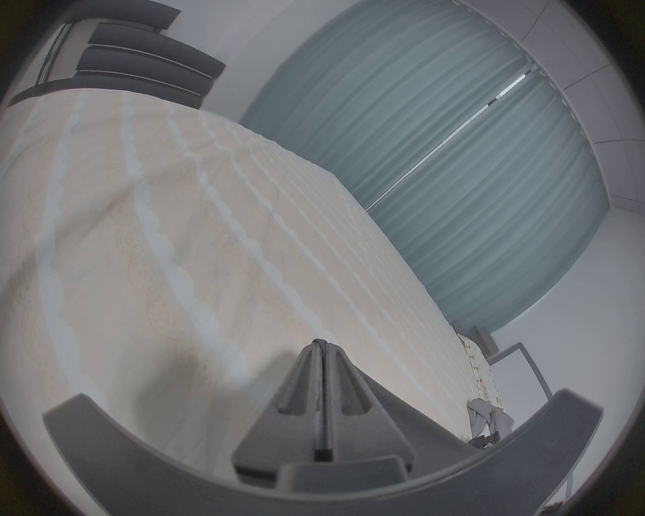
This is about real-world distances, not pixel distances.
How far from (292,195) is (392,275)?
1.272 ft

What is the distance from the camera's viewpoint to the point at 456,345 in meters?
0.80

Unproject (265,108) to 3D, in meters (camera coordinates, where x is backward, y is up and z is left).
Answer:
(-1.371, 1.511, 0.566)

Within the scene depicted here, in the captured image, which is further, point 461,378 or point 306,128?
point 306,128

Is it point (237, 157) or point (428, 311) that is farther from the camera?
point (428, 311)

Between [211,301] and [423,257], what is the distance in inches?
56.23

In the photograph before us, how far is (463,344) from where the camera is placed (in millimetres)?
1013

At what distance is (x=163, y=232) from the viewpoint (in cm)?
10.0

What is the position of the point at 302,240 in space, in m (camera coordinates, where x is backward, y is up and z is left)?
(-0.245, 0.025, 0.027)

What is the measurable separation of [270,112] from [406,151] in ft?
4.39

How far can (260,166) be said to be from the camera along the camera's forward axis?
303 millimetres

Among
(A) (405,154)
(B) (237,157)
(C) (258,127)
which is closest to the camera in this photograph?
(B) (237,157)

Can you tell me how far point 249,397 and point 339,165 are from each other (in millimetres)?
1457

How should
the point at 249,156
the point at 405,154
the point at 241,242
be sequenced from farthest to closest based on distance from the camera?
the point at 405,154, the point at 249,156, the point at 241,242

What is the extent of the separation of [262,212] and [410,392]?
12.77 inches

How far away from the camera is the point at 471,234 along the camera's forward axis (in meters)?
1.07

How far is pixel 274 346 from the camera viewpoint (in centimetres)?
11.8

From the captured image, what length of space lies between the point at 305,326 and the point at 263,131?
6.424 feet

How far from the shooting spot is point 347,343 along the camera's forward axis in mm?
176

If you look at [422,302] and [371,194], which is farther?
[371,194]

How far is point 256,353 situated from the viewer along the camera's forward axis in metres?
0.10

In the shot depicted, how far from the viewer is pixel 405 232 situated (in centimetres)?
123.5

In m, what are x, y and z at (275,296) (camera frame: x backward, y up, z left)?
(-0.149, -0.034, 0.040)
